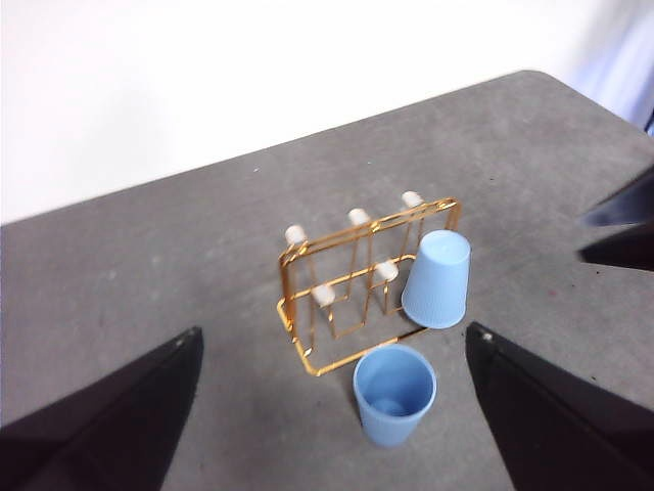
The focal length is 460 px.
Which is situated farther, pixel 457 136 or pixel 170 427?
pixel 457 136

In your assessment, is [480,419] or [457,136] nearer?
[480,419]

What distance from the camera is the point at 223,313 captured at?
0.660m

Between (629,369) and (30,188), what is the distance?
36.22 inches

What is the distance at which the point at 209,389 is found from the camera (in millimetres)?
583

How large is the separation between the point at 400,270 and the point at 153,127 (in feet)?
1.553

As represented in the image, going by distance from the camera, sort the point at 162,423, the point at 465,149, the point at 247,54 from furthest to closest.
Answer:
the point at 465,149
the point at 247,54
the point at 162,423

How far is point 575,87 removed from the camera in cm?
123.2

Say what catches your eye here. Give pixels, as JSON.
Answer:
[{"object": "rack", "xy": [317, 308]}]

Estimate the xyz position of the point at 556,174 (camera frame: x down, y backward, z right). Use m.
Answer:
(-0.132, -0.861, 0.409)

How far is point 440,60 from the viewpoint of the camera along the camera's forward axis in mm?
968

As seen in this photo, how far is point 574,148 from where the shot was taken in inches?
35.88

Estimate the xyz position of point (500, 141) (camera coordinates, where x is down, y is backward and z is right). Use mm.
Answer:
(-207, -923, 328)

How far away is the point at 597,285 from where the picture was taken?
0.689m

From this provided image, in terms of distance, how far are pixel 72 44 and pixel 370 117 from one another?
55.8 centimetres

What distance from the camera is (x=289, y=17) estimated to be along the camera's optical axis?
0.760 meters

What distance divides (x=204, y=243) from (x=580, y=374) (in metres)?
0.570

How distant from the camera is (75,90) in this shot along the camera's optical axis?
68.5 cm
